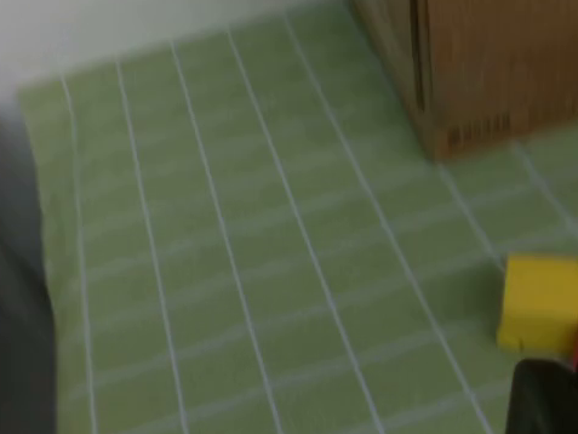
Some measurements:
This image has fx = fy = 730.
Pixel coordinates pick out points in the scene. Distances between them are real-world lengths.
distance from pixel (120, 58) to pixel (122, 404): 348 mm.
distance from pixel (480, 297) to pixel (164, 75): 342 mm.
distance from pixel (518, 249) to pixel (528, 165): 70 mm.
